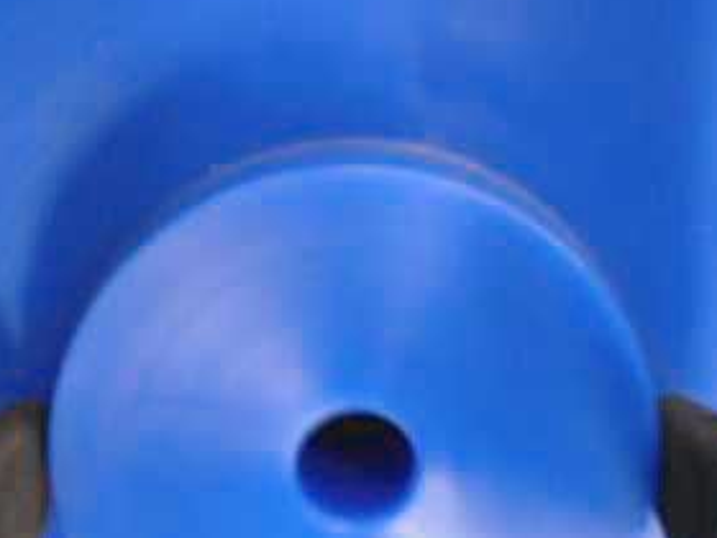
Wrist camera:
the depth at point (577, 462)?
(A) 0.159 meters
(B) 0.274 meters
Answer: A
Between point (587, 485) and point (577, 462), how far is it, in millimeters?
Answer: 3 millimeters.
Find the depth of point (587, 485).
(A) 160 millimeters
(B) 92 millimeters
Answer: A
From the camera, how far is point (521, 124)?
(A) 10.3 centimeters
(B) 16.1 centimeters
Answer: B
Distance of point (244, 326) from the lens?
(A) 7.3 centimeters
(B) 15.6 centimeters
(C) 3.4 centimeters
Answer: B
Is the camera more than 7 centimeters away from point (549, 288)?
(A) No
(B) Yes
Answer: B
